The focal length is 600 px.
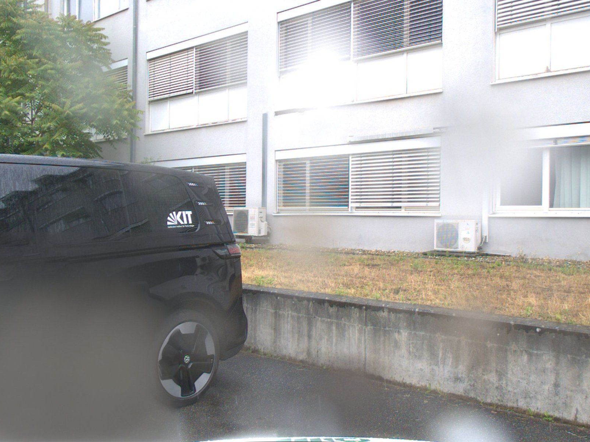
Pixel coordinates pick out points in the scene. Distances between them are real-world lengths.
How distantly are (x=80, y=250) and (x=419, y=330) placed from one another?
9.55 ft

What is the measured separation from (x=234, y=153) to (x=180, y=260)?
10.3 meters

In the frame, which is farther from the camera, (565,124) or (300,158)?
(300,158)

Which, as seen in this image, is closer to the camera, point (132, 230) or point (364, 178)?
point (132, 230)

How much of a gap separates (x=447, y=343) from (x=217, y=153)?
11044 mm

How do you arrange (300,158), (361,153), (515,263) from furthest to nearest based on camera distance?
1. (300,158)
2. (361,153)
3. (515,263)

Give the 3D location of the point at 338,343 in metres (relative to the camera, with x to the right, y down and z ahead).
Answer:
(0.43, 1.15, 5.83)

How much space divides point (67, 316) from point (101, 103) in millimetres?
11052

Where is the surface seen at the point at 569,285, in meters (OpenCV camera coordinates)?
(3.09, 0.69, 6.73)

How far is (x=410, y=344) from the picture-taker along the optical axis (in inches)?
209

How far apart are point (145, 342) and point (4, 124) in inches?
501

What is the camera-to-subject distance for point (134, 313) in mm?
4218

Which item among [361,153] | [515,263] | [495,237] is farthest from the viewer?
[361,153]

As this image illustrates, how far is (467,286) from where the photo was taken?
6.61 meters

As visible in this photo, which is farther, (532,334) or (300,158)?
(300,158)

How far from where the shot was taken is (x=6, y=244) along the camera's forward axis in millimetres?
3565

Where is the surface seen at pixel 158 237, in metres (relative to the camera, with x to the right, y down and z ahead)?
(-1.05, 0.12, 4.53)

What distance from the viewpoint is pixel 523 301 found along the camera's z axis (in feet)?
18.1

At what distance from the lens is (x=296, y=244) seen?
44.1 ft

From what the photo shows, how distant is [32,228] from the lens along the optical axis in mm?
5296

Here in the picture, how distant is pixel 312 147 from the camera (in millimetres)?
13208

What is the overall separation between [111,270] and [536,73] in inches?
333

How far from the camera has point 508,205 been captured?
413 inches
